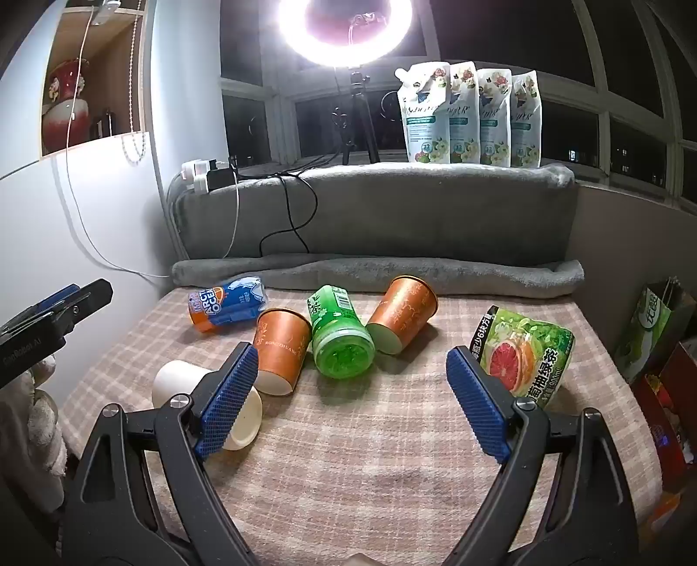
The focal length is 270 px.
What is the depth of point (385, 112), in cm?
101.0
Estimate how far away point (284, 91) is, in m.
0.990
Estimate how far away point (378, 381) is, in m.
0.275
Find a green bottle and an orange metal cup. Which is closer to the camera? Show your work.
Green bottle: at (342, 345), depth ~ 25.8 cm
Orange metal cup: at (405, 309), depth ~ 29.9 cm
Compare the depths: 25.8 < 29.9
Closer to the camera: green bottle
